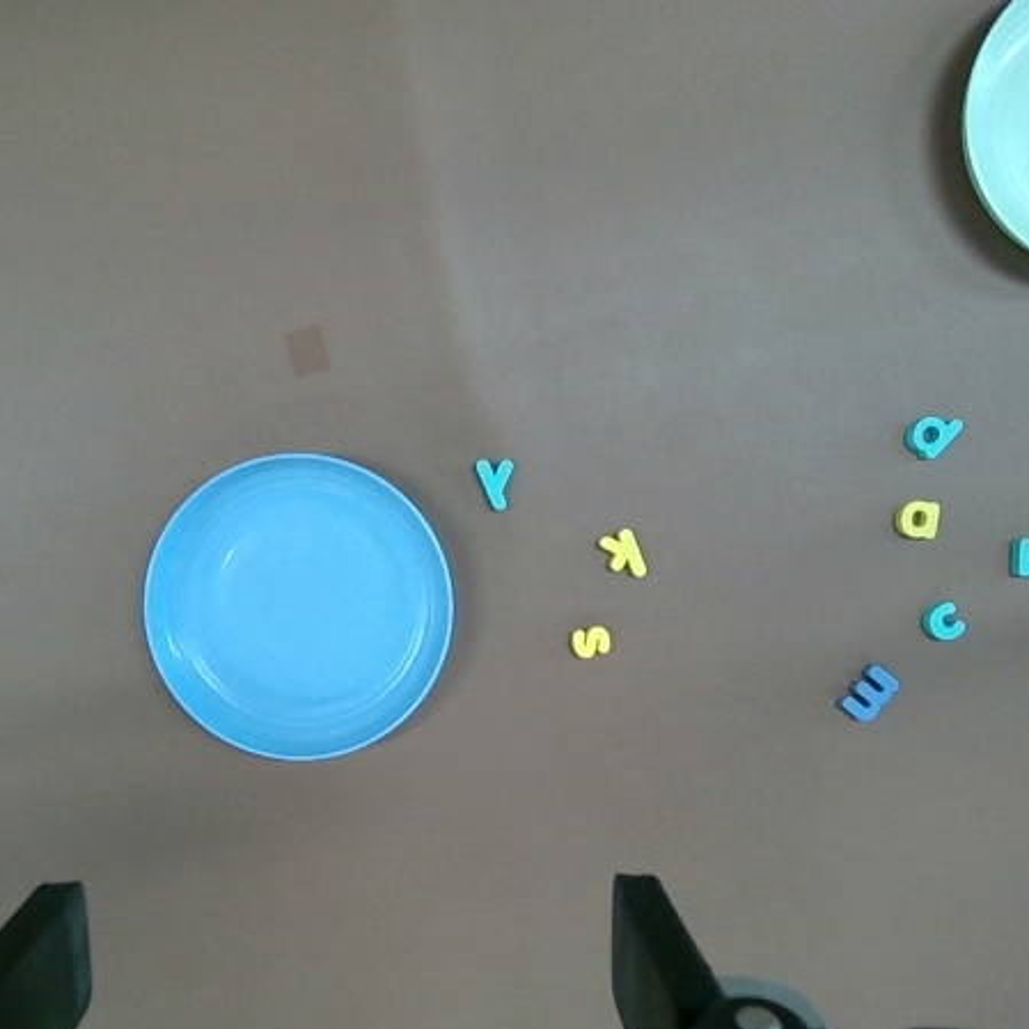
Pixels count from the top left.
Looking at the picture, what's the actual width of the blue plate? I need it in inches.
Probably around 7.9 inches.
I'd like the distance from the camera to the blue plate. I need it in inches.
It's 23.1 inches away.
